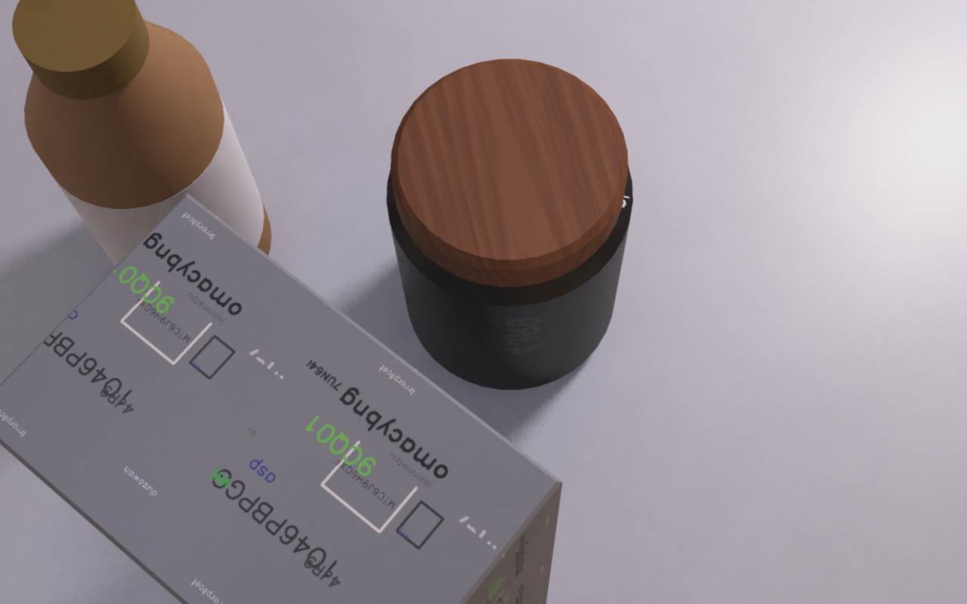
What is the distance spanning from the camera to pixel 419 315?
394mm

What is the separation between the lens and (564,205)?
34.0 centimetres

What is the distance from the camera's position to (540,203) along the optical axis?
13.39 inches

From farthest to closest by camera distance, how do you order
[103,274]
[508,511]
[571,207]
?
1. [103,274]
2. [571,207]
3. [508,511]

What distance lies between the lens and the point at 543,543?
0.281m

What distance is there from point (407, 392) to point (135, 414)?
51 millimetres

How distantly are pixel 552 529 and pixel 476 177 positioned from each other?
0.341 feet

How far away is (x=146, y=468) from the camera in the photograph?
24.7 cm

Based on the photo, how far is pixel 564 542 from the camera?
15.95 inches

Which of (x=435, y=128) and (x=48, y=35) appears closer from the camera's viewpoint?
(x=48, y=35)

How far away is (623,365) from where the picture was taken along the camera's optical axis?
42.6cm

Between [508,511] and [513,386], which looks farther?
[513,386]

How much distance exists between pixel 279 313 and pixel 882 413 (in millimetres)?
231

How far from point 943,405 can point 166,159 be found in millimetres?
247

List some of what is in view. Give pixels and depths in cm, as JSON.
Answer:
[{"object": "bottle", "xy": [130, 121], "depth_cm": 34.0}]

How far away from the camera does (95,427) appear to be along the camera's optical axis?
0.251m

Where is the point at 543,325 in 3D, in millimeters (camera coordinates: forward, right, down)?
(367, 17, 6)

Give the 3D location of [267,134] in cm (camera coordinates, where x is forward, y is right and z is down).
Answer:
(46.0, -7.4, -5.8)
